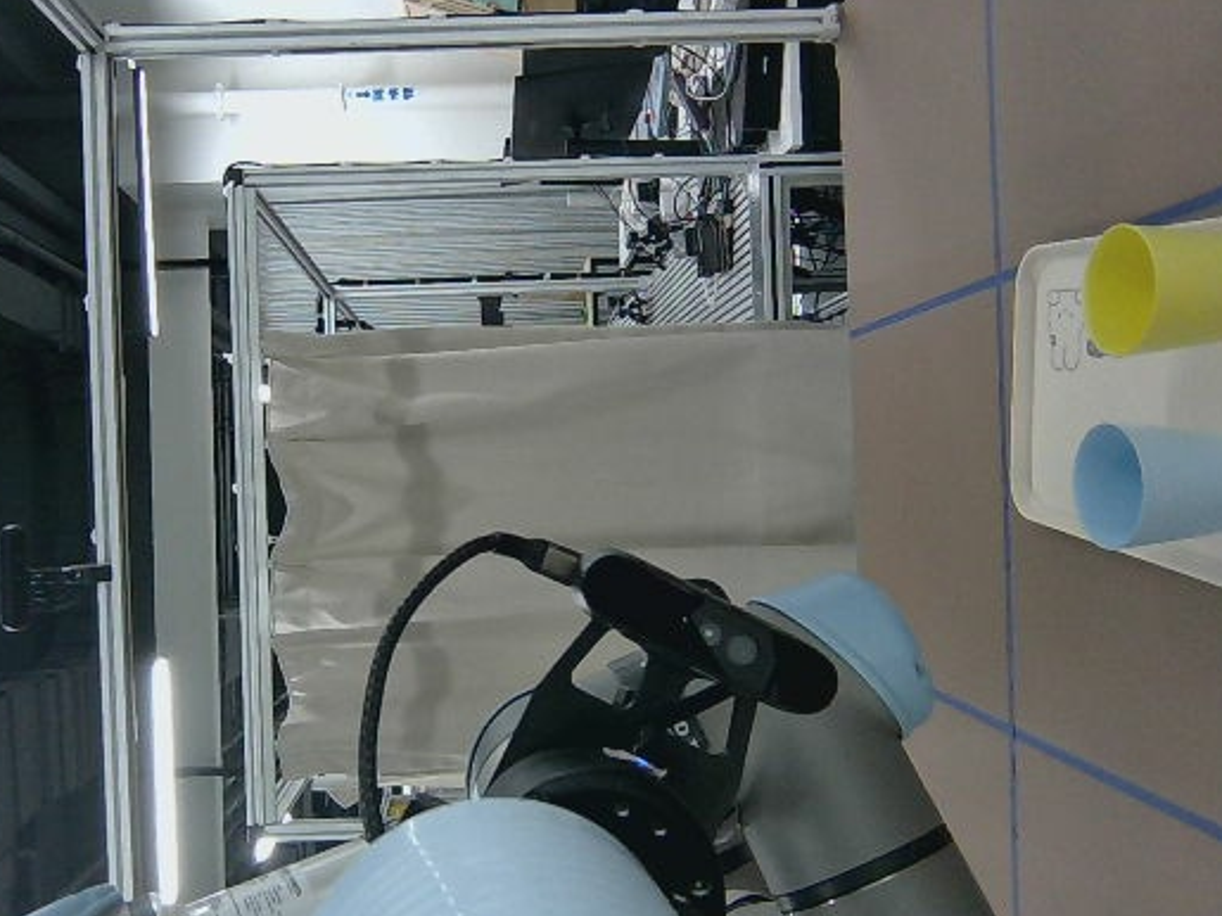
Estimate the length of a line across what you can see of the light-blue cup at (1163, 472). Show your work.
Actual span ≈ 6.4 cm
Edge pixels: (1163, 428), (1163, 539)
Span in the image = 539 - 428 = 111 px
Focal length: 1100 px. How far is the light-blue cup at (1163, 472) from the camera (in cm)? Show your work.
Distance = focal length * actual span / span in the image = 1100 * 6.4 / 111 = 63.4 cm
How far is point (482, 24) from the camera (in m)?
1.331
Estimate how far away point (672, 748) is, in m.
0.389
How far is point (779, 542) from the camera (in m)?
1.917
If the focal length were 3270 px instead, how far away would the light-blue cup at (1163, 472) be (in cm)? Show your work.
Distance = focal length * actual span / span in the image = 3270 * 6.4 / 111 = 188.5 cm
